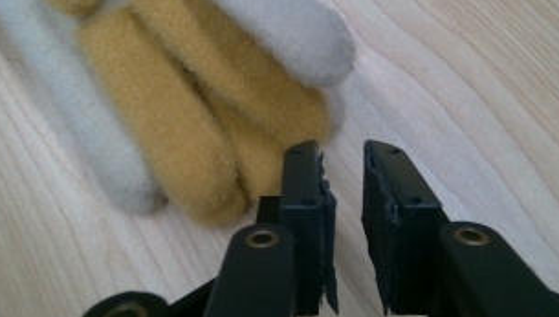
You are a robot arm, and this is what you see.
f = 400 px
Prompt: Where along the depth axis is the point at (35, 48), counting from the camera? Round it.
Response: 12 cm

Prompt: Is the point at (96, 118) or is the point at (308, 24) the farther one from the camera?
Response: The point at (96, 118)

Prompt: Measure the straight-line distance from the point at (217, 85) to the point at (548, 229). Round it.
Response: 12 cm

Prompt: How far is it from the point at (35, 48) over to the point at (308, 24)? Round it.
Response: 8 cm

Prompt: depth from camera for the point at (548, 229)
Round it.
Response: 13 cm

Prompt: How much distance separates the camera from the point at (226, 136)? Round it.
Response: 12 cm

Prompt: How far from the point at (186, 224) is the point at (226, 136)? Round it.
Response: 3 cm

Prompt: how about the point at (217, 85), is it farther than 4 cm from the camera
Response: Yes

